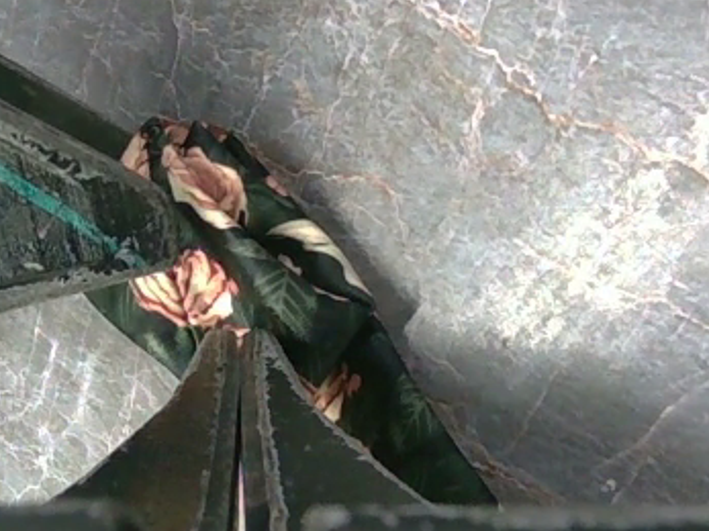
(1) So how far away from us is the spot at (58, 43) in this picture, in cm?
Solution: 20cm
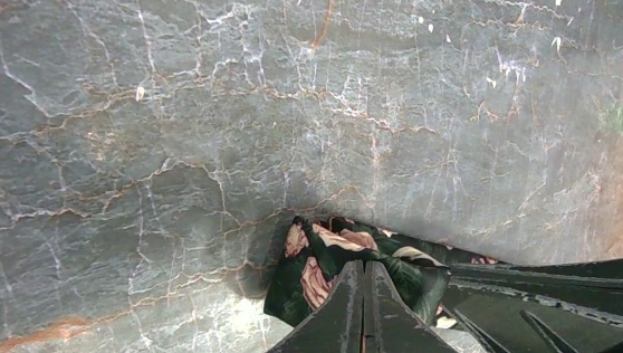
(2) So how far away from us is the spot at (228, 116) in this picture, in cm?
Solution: 15cm
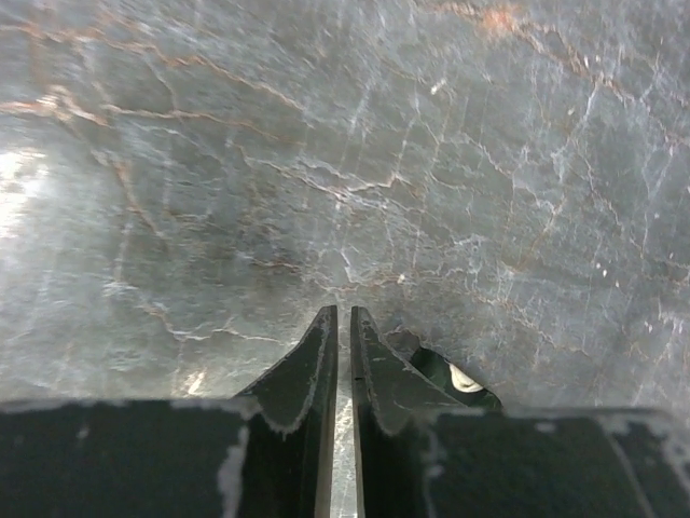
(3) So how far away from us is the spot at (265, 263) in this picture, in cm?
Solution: 16cm
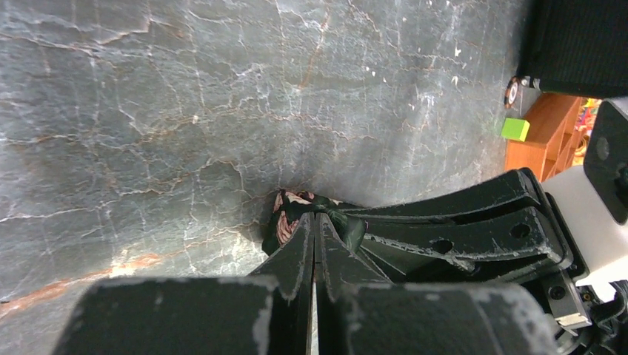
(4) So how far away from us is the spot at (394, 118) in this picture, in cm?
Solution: 24cm
